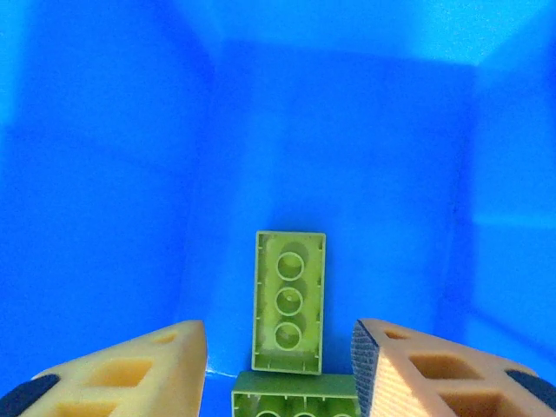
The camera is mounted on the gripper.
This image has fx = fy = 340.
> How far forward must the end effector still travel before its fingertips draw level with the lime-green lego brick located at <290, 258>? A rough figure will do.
About 6cm, forward only.
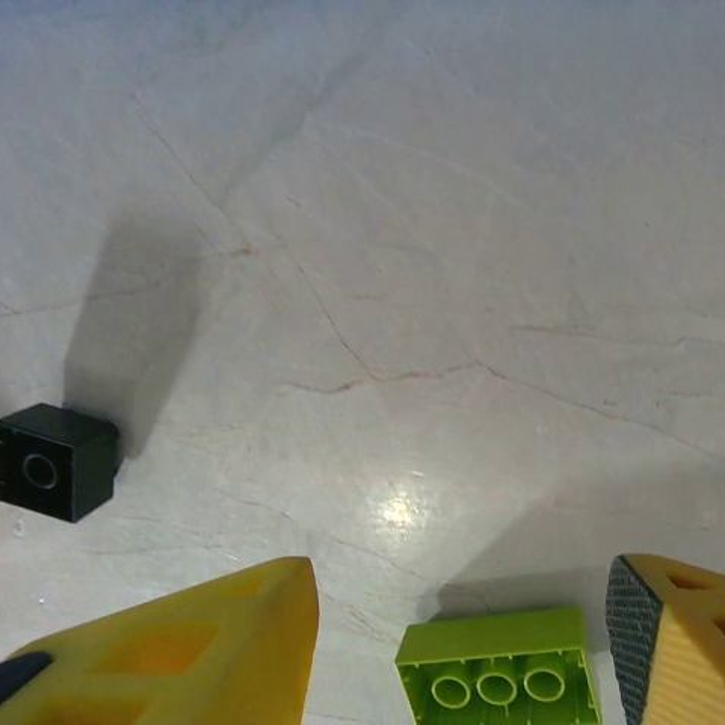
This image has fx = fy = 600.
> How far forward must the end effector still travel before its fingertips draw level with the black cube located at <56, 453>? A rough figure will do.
About 10cm, forward only.
